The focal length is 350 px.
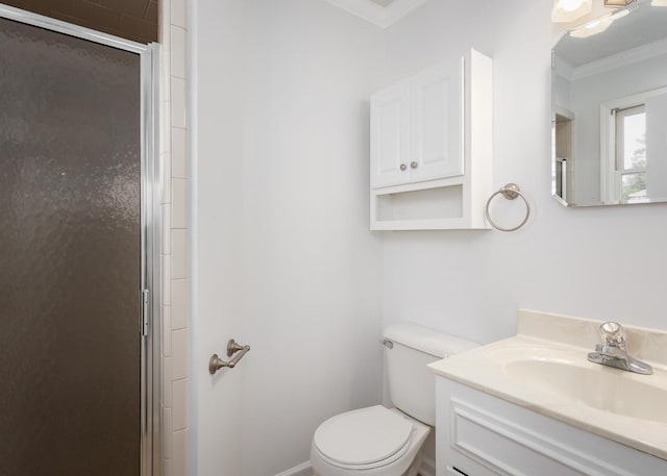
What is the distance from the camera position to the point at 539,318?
1.31m

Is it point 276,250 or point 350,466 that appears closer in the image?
point 350,466

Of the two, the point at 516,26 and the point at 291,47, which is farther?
the point at 291,47

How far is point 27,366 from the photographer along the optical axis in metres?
1.09

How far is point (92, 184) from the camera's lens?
3.91 feet

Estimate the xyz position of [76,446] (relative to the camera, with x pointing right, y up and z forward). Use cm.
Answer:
(-85, -69, 117)

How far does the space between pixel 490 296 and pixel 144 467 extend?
4.85ft

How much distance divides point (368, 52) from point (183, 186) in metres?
1.36

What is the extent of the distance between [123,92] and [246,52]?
1.80ft

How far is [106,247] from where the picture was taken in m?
1.22

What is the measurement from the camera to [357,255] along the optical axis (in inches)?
75.0

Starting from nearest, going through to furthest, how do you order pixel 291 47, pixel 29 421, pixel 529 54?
pixel 29 421
pixel 529 54
pixel 291 47

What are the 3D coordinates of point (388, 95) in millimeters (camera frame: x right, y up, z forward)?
(265, 692, 1703)

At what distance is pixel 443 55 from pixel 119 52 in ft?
4.54

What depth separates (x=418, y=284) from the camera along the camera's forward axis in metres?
1.80

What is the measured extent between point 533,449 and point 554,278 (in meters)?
0.67

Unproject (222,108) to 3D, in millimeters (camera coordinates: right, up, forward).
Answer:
(-389, 453, 1233)

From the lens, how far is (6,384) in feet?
3.49

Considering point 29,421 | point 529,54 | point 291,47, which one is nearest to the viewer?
point 29,421

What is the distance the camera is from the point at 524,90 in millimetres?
1369

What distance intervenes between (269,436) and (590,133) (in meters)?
1.78

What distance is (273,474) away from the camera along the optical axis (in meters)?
1.63

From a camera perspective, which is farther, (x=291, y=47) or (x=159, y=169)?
(x=291, y=47)
